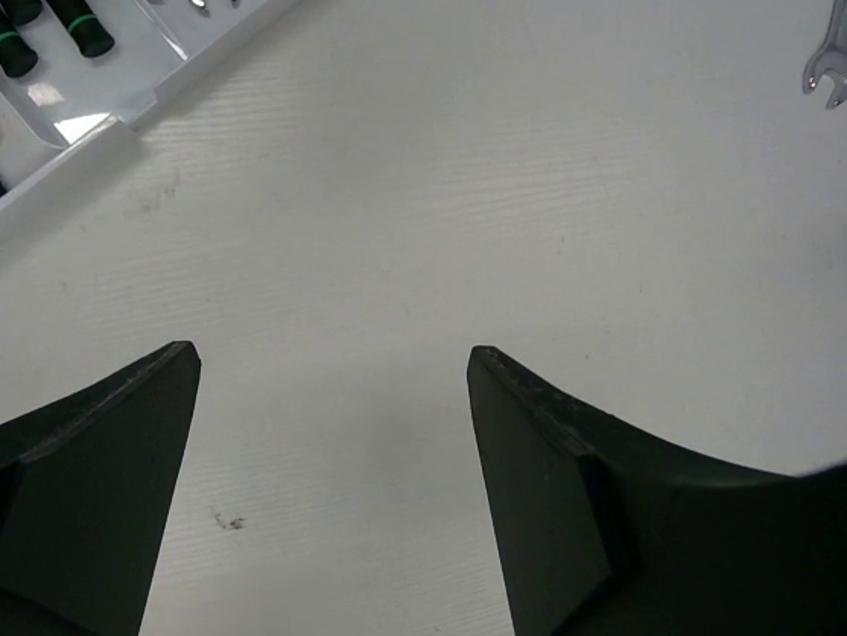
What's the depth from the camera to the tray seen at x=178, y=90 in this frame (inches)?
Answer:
12.1 in
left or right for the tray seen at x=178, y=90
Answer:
left
